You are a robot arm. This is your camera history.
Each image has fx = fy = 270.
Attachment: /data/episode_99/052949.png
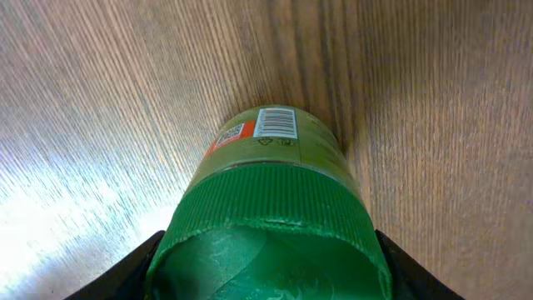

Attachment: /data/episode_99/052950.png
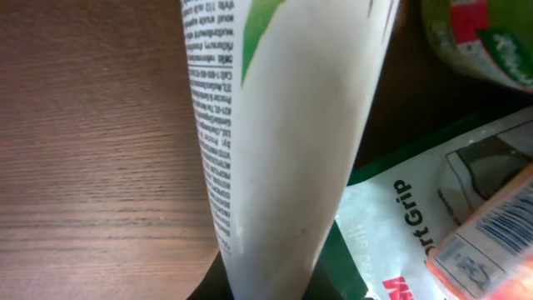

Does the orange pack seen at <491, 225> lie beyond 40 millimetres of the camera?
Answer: yes
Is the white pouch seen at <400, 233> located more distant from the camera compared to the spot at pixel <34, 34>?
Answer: no
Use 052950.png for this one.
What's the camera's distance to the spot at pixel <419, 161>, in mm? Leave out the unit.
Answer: 97
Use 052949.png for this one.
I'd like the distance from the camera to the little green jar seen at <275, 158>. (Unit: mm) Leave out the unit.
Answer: 76
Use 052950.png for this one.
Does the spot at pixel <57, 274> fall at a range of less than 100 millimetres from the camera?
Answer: no
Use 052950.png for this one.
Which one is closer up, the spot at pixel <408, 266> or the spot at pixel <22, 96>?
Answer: spot at pixel <408, 266>
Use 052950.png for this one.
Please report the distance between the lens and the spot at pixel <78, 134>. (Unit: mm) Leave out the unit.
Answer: 139
